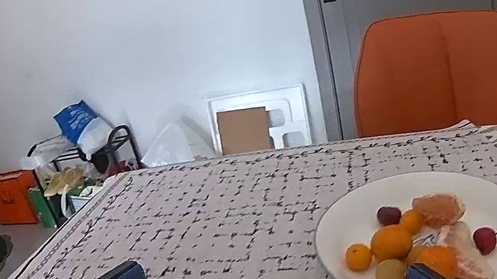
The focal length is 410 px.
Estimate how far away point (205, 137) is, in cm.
201.6
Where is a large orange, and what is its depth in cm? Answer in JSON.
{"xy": [391, 241], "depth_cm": 34.8}
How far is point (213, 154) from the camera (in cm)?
192.5
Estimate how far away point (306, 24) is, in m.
1.728
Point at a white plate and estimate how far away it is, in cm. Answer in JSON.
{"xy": [349, 222], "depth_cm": 40.7}
